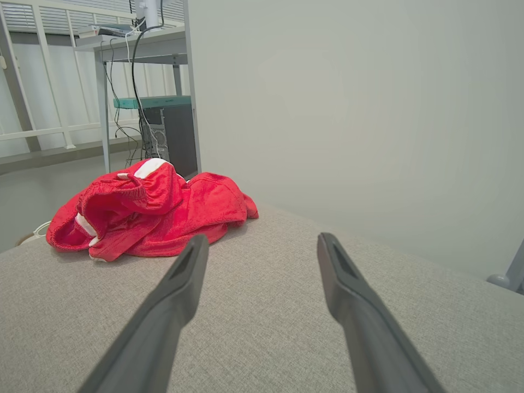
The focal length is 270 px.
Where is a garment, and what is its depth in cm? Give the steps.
Pixel: (150, 213)
Endpoints: (49, 244), (235, 182)
Size in the image = sqrt((235 - 49)**2 + (244 - 182)**2) = 196 px
Actual size ~ 26.2 cm
Distance from the camera = focal length * actual size / size in the image = 270 * 26.2 / 196 = 36.1 cm
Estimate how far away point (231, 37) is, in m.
0.754
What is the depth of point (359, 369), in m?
0.068
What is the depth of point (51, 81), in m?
1.989
